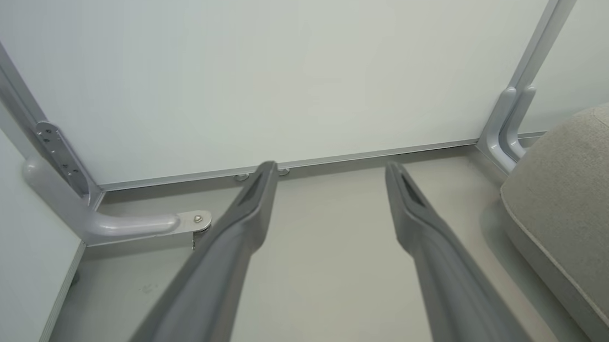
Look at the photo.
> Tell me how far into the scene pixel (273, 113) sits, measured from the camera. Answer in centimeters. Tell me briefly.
Relative to the camera, pixel (273, 113) sits at a depth of 53.2cm.
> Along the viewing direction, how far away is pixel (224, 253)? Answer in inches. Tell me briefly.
Measured from the camera, pixel (224, 253) is 2.9in away.
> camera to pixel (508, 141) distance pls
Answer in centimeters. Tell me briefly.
Relative to the camera, pixel (508, 141) sits at a depth of 69.2cm.
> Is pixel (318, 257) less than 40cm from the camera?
no
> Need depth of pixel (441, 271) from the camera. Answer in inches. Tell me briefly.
Seen from the camera, pixel (441, 271) lies at a depth of 2.5in.
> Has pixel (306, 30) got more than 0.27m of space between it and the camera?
yes
